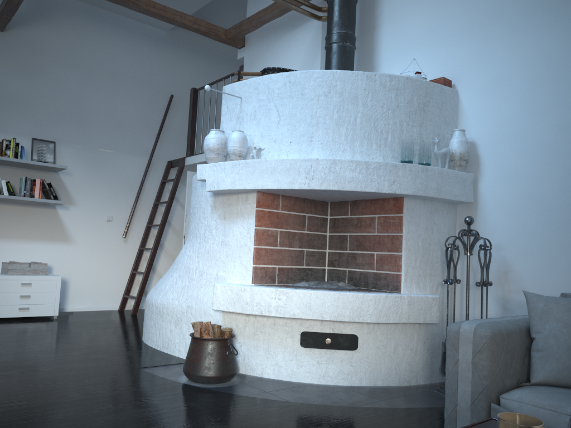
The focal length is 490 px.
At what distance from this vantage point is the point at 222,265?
3.96 m

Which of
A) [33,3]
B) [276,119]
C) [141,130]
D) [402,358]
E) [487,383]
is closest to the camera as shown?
[487,383]

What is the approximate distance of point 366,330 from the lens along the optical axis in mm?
3550

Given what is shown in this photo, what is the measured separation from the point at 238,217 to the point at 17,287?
3.32 m

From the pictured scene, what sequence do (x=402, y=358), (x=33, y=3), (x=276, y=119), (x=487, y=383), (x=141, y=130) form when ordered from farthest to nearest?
(x=141, y=130) > (x=33, y=3) > (x=276, y=119) > (x=402, y=358) > (x=487, y=383)

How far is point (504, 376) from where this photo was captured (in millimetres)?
2379

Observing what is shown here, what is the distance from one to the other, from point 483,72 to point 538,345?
230 centimetres

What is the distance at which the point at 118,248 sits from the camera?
7.05 m

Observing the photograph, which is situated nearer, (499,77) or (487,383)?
(487,383)

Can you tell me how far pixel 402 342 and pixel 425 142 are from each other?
1478mm

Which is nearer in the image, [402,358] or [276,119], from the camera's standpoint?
[402,358]

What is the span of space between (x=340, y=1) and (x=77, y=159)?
4.17 metres

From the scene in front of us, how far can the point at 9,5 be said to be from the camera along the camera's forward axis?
5494mm

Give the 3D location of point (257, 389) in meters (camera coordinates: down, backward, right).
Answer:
(1.17, -3.30, -0.19)

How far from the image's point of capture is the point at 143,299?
726 centimetres

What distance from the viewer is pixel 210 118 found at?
809 centimetres

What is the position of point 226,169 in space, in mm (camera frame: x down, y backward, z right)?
(-346, -3816, -458)

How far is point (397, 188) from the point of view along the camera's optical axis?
353cm

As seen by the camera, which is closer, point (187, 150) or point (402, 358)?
point (402, 358)

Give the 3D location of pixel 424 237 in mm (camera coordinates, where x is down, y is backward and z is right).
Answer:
(175, -3732, 1050)

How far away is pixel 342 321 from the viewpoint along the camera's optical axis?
11.6 feet

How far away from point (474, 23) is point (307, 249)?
2272 mm

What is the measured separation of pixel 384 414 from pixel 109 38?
20.9 feet
